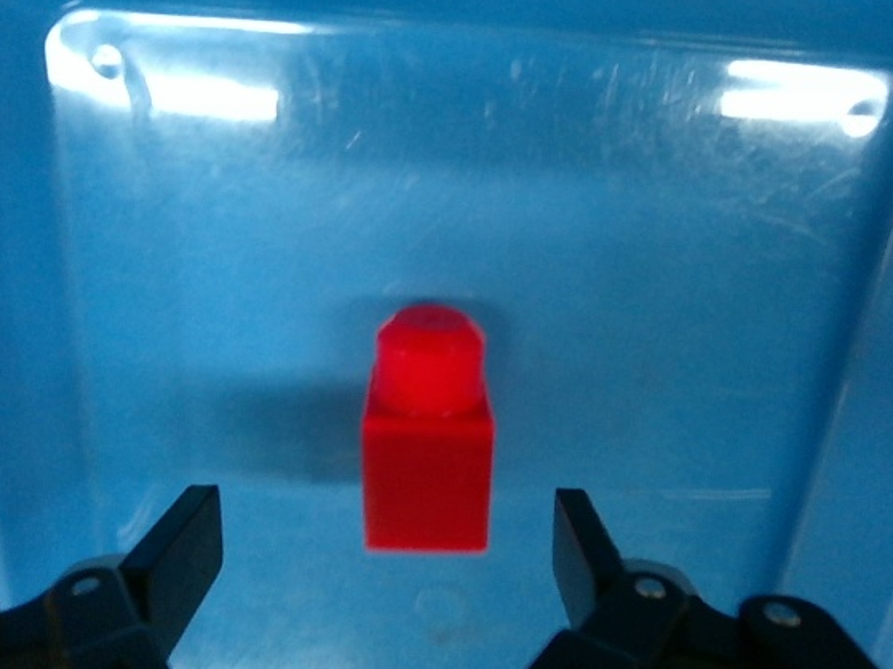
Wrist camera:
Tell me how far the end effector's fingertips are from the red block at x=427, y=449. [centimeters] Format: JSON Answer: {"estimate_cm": 3.7}
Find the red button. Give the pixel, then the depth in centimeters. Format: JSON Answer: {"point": null, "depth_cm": null}
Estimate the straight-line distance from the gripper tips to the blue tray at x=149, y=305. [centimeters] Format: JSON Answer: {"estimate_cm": 8.7}
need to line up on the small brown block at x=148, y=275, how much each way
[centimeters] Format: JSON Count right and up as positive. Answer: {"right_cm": null, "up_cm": null}
